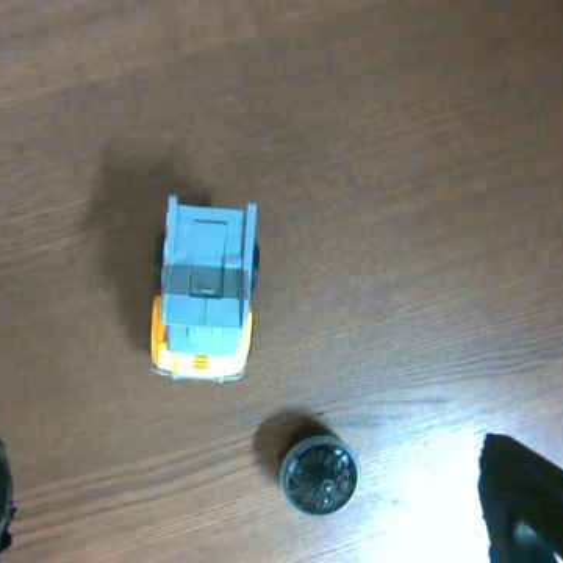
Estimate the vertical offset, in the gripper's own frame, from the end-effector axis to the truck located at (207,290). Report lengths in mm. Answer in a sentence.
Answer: The gripper's vertical error to the truck located at (207,290), expressed in its own frame, is 42 mm down.
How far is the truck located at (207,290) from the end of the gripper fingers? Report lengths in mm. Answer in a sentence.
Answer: From the fingertips, the distance to the truck located at (207,290) comes to 170 mm.
